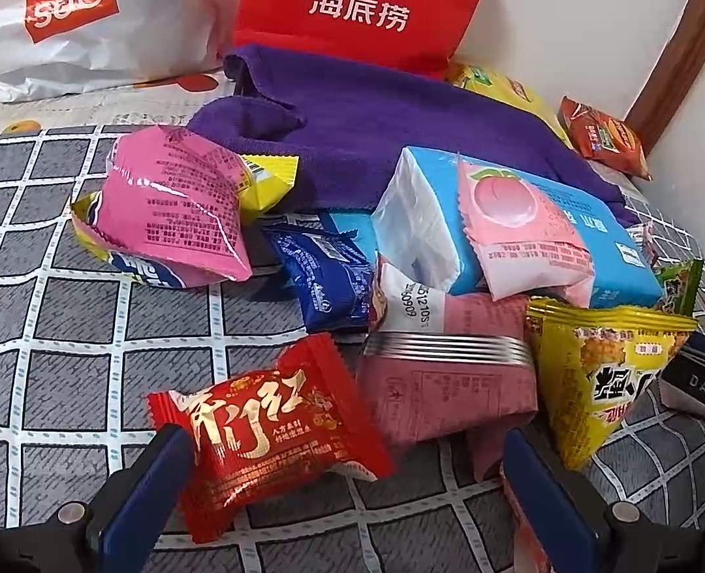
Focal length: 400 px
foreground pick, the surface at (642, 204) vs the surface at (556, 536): The surface at (556, 536).
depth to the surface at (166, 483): 8.2 centimetres.
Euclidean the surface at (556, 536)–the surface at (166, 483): 9.3 centimetres.
